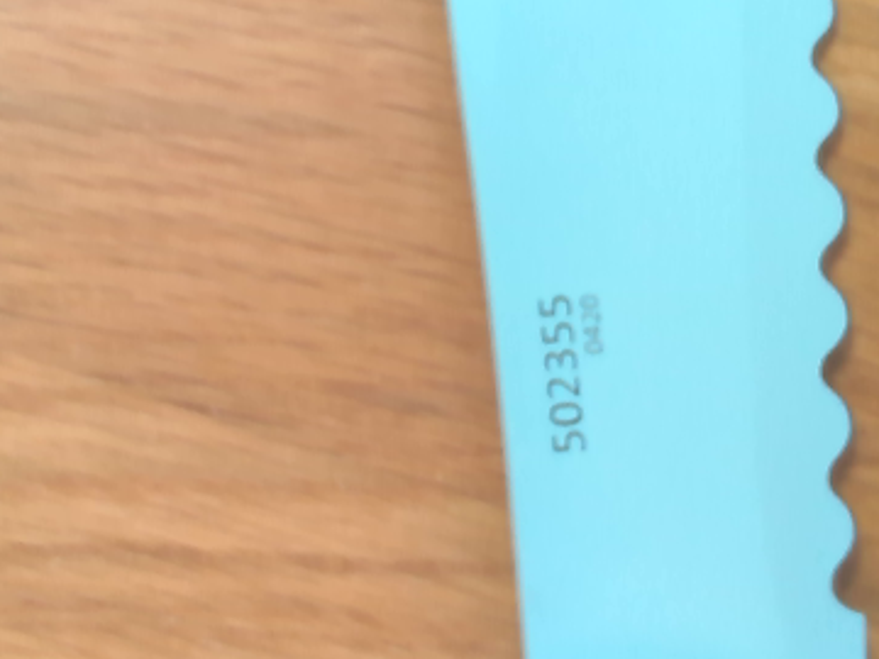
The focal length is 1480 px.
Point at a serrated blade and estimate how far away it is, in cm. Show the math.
Pixel: (655, 140)
Endpoints: (483, 248), (841, 219)
Apparent size = √((841 − 483)² + (248 − 219)²) = 359 px
Actual size ≈ 3.5 cm
Distance = focal length × actual size ÷ apparent size = 1480 × 3.5 ÷ 359 = 14.4 cm
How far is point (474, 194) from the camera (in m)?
0.144
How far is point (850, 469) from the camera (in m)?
0.145
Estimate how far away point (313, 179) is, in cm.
14.5
